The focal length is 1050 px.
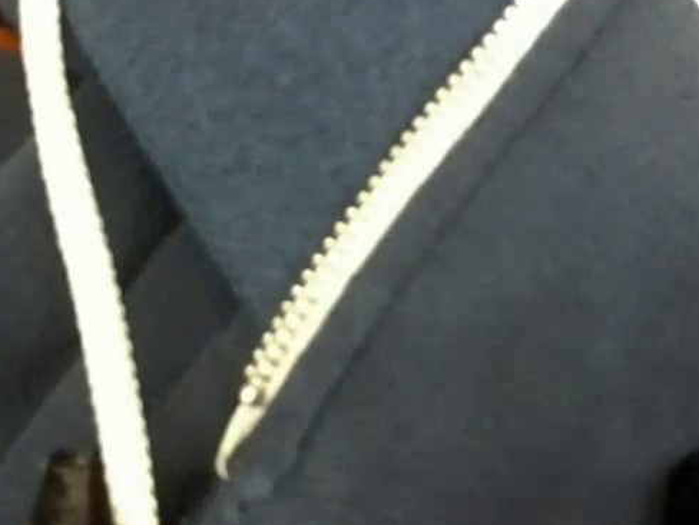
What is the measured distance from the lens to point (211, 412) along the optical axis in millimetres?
154

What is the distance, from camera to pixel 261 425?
5.86 inches

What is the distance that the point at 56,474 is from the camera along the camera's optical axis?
140 millimetres

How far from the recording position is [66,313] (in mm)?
165

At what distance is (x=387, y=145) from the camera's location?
16.4 centimetres

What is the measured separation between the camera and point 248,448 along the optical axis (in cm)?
14.8

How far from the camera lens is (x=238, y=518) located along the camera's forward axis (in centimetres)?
14.6

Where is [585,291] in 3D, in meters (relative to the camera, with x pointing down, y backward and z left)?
(0.005, -0.166, -0.035)

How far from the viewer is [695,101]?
176 mm

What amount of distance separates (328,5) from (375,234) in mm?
36

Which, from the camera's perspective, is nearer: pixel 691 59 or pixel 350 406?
pixel 350 406

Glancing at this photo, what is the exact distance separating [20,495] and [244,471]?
3.5 centimetres

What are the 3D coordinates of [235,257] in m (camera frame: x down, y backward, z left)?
(-0.001, -0.160, 0.017)

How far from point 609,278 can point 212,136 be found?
0.209ft
